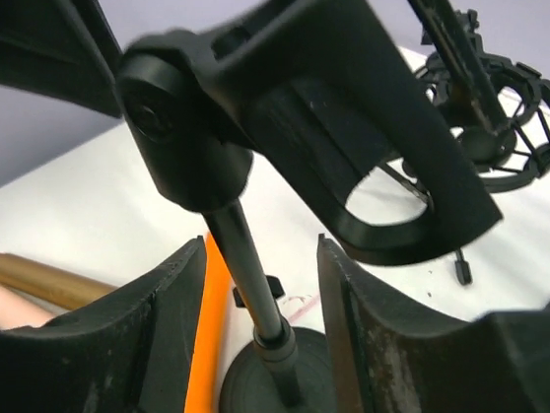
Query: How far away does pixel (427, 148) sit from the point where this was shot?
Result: 0.053 meters
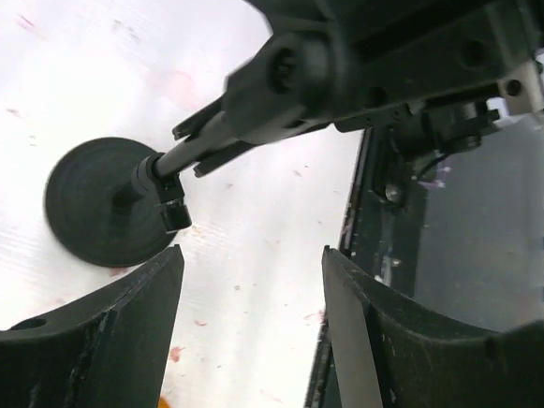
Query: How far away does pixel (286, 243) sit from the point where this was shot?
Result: 0.417 meters
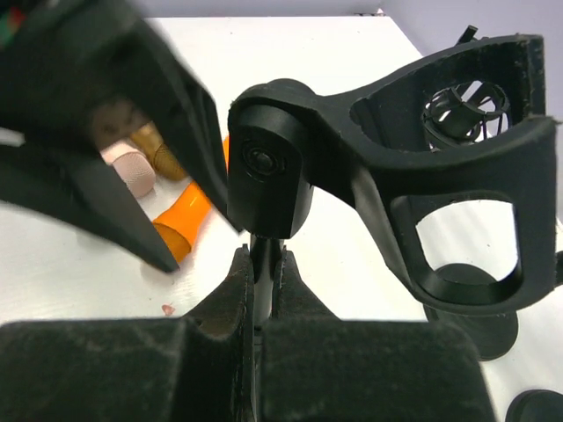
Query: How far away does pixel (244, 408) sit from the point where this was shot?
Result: 0.072 meters
